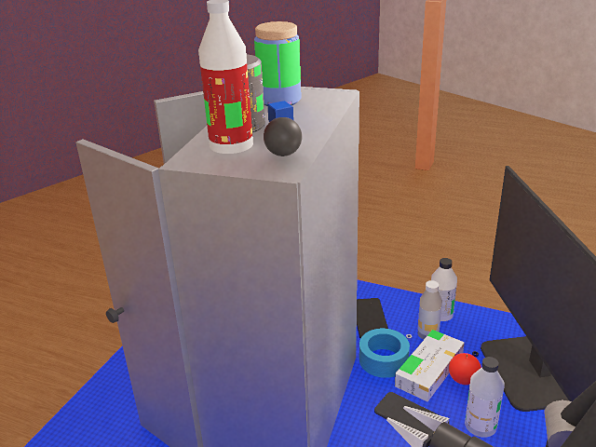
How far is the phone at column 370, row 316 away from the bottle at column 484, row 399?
around 0.44 meters
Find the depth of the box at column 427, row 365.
around 1.42 meters
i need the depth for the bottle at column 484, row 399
around 1.25 meters
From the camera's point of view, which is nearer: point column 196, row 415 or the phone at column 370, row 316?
point column 196, row 415
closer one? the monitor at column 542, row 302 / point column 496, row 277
the monitor at column 542, row 302
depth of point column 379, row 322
around 1.61 meters
